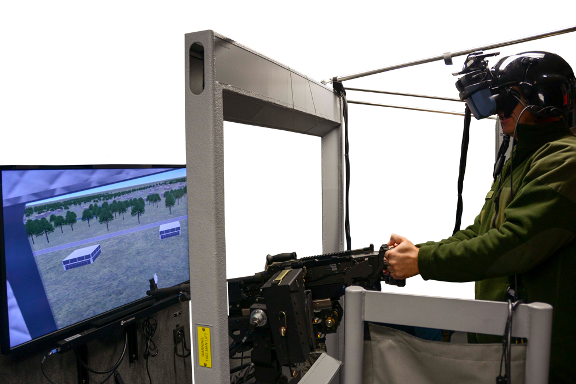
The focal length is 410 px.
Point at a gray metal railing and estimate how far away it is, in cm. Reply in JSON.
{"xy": [446, 319], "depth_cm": 108.3}
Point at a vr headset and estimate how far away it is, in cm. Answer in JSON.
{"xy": [484, 88], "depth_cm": 153.1}
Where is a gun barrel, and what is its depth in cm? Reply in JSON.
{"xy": [169, 290], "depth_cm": 160.9}
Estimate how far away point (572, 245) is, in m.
1.324
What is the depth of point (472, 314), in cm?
106.8
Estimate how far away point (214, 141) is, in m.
1.155
